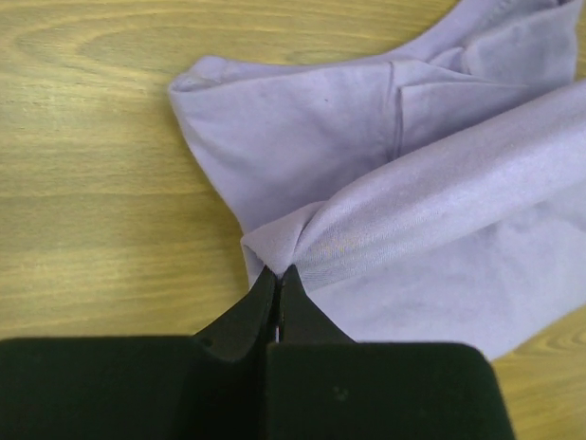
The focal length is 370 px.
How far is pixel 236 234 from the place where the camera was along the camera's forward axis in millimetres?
207

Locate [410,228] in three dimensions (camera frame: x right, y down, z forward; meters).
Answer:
(0.050, 0.004, 0.159)

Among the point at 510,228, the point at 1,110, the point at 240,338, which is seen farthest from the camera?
the point at 510,228

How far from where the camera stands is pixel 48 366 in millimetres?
33

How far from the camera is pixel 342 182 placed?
0.688 ft

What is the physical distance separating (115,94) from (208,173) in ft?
0.180

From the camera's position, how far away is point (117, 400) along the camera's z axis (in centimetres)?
3.1

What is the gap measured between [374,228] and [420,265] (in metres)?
0.096

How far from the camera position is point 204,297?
21.0 centimetres

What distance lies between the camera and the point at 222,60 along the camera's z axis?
0.591ft

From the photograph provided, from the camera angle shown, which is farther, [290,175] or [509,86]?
[509,86]

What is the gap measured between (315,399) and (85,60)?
0.611ft

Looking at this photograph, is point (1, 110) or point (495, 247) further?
point (495, 247)

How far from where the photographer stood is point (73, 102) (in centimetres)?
16.9

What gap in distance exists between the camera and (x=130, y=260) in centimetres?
19.3

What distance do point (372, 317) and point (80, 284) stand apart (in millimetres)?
167

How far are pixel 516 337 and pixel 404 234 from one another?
189mm

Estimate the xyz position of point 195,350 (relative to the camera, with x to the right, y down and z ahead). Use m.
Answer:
(-0.010, 0.013, 0.037)

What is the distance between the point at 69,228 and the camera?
18.1 cm

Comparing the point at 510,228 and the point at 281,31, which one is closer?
the point at 281,31

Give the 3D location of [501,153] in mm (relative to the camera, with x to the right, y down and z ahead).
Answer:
(97, -31, 172)

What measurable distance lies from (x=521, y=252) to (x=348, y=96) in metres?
0.170

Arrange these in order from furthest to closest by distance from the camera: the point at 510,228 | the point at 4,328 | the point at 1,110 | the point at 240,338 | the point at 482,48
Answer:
the point at 510,228 → the point at 482,48 → the point at 4,328 → the point at 1,110 → the point at 240,338
